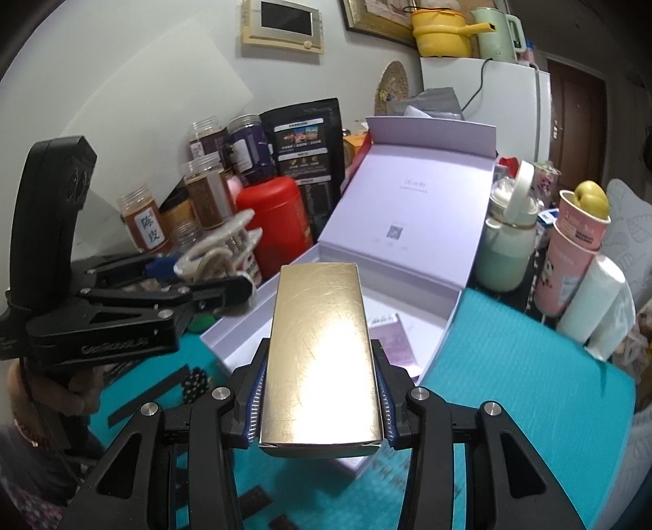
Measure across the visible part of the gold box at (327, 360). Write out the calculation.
True size ≈ 4.3 cm
Endpoints: (267, 360), (373, 360)
Apparent size = 373 − 267 = 106 px
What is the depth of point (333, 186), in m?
0.415
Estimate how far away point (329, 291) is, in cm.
12.6
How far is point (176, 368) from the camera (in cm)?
29.8
